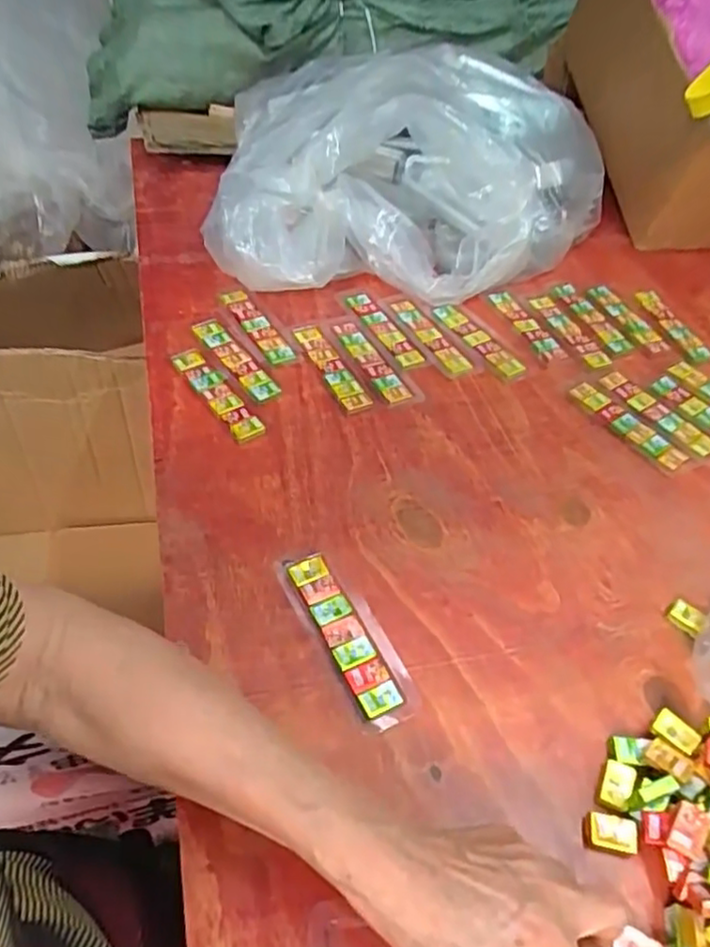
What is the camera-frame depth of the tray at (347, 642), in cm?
44.3
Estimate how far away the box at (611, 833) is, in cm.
37.1
